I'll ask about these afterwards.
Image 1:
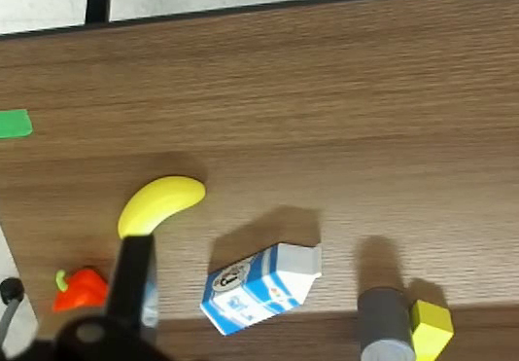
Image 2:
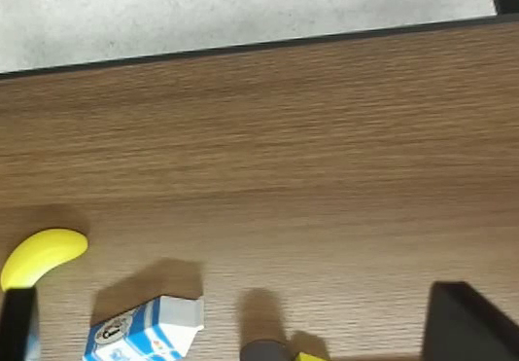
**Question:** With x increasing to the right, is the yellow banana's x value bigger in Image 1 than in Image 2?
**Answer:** Yes

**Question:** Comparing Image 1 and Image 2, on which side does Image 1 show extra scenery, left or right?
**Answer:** Left

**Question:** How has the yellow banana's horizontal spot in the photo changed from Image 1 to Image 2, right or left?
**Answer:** Left

